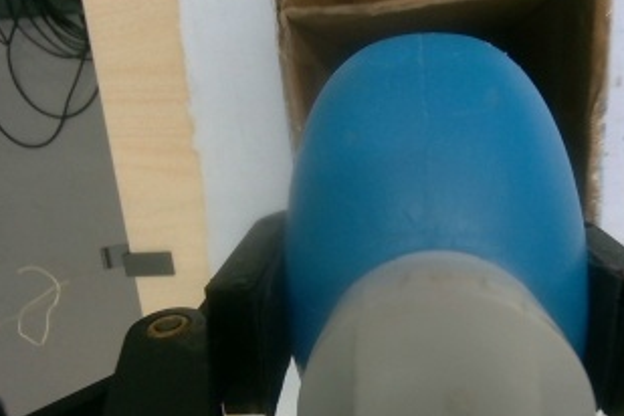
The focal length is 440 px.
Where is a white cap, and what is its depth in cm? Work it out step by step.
Position in the image: (445, 372)
Edge pixels: (312, 353), (574, 353)
Apparent size = 574 − 312 = 262 px
Physical size ≈ 3.3 cm
Distance from the camera = focal length × physical size / apparent size = 440 × 3.3 / 262 = 5.5 cm
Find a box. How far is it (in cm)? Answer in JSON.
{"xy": [328, 19], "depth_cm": 14.2}
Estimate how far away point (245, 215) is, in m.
0.35
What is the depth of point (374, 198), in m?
0.07
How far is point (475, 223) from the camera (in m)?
0.07
